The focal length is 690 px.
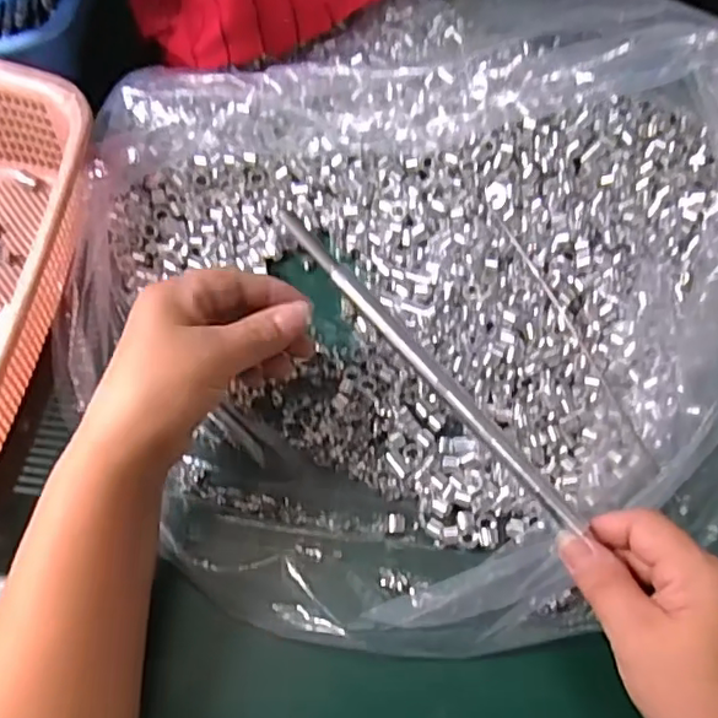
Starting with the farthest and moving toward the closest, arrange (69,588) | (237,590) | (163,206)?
(163,206) → (237,590) → (69,588)

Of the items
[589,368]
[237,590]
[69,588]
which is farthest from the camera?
[589,368]

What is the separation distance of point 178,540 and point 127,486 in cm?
7.5

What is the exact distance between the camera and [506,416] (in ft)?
1.397

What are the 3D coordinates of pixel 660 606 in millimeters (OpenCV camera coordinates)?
(138, 114, 305)

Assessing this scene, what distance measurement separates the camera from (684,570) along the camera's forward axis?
0.983 feet

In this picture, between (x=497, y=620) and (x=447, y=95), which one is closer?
(x=497, y=620)

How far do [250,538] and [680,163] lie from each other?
0.375 m

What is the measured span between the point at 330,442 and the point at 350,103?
0.247 m

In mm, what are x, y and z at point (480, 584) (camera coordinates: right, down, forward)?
(68, 127, 375)

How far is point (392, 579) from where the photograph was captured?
38.5cm

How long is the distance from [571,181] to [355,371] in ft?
0.642

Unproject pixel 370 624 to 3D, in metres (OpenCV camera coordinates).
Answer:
(0.006, 0.141, 0.355)

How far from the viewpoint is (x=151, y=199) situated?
487mm

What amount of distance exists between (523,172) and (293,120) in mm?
162

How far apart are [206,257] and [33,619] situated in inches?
10.15

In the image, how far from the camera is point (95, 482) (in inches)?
12.46

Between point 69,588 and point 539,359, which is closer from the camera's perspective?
point 69,588

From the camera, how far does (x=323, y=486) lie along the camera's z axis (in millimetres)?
411

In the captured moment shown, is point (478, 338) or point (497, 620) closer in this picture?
point (497, 620)

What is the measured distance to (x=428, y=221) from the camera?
0.483 m

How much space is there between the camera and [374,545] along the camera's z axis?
396mm

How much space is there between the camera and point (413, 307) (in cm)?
45.8
